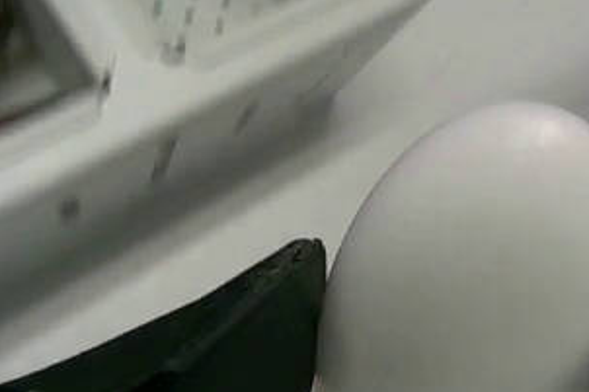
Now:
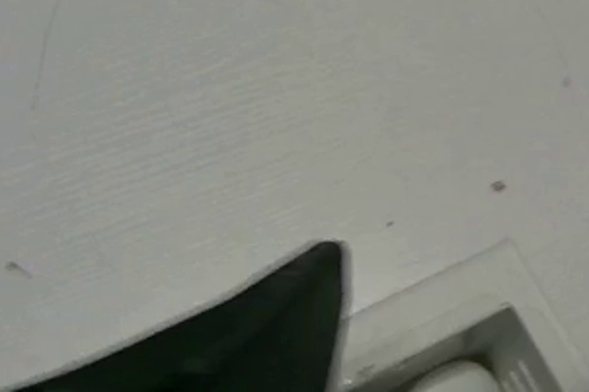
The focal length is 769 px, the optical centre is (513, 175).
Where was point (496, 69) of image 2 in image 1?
out of view
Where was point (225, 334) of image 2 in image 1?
on the gripper
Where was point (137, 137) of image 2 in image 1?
out of view
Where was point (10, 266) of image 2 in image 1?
out of view
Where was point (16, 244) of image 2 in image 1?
out of view
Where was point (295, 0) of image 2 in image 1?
out of view
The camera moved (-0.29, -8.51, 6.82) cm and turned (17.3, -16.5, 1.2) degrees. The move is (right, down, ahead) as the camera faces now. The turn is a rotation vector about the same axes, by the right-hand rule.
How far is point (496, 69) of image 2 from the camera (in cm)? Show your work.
In image 1: out of view, so can't triangulate
Estimated depth ≈ 39.9 cm
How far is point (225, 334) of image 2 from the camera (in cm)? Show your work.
In image 1: it moves with the camera, so can't triangulate
Estimated depth ≈ 9.6 cm
